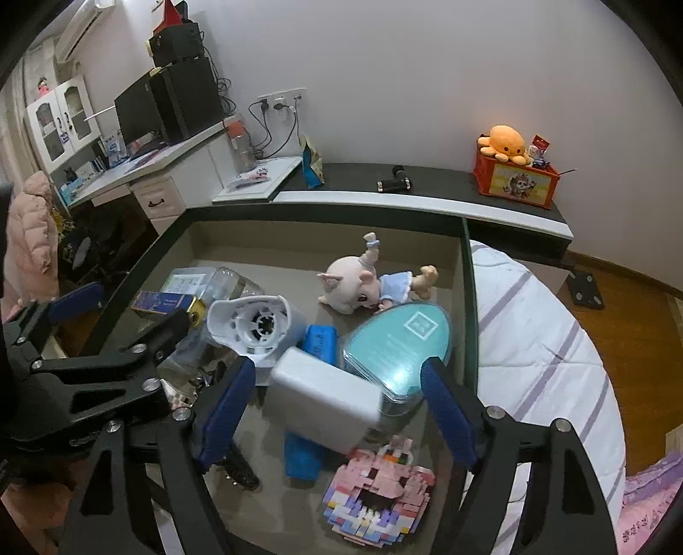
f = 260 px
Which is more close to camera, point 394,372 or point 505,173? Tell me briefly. Point 394,372, it seems.
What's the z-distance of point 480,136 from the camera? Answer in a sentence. The depth is 828 mm.
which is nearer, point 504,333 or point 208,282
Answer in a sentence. Point 504,333 sits closer.
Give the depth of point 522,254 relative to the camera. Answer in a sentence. The camera is 787 mm from point 522,254.
